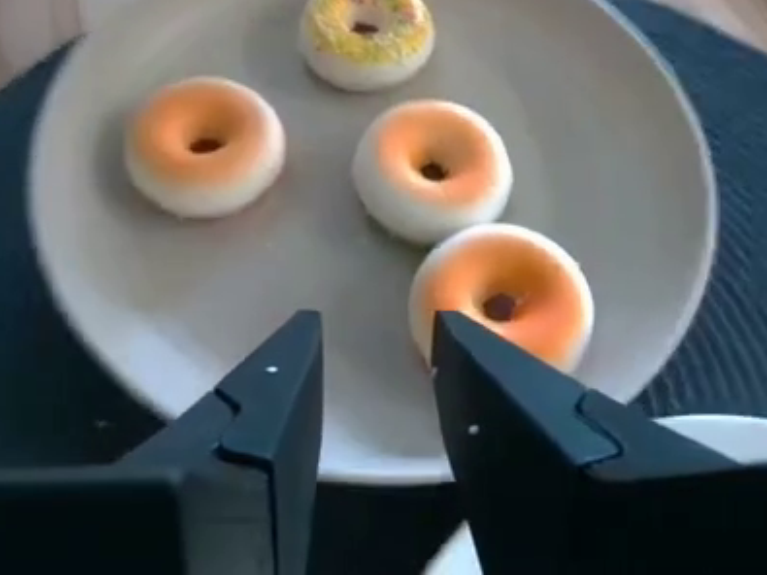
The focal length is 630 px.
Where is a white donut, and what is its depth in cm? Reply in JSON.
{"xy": [366, 24], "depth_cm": 22.4}
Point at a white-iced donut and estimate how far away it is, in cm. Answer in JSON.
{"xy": [206, 138], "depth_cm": 19.9}
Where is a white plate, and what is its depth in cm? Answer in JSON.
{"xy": [175, 290], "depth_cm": 17.9}
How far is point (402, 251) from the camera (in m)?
0.193
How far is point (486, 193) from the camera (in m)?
0.186
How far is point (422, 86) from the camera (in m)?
0.229
